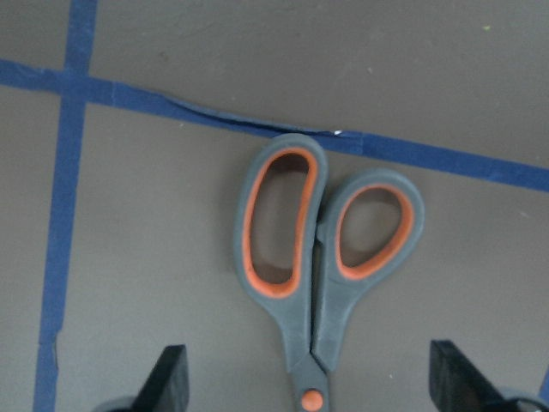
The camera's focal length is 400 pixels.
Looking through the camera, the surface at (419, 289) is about 7.2 in away.
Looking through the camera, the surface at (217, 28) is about 6.2 in away.
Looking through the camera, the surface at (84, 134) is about 6.4 in away.
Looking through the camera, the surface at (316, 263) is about 7.0 in away.
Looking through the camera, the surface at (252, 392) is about 7.5 in away.
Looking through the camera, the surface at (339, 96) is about 6.5 in away.
